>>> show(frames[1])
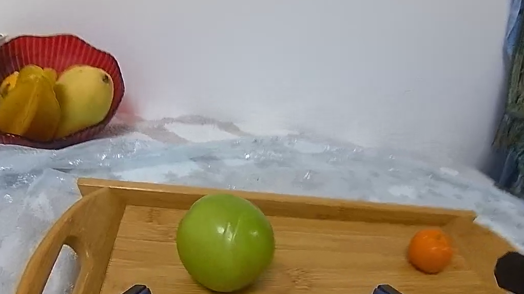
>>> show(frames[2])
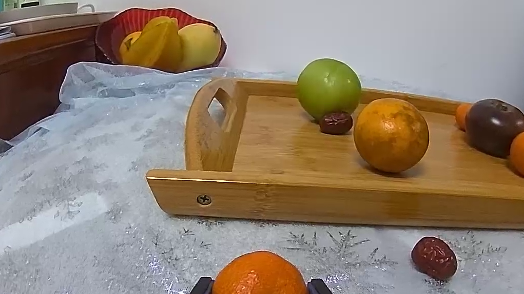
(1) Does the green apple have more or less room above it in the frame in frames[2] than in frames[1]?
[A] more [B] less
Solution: B
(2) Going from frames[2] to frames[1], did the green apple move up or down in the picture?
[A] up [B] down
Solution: B
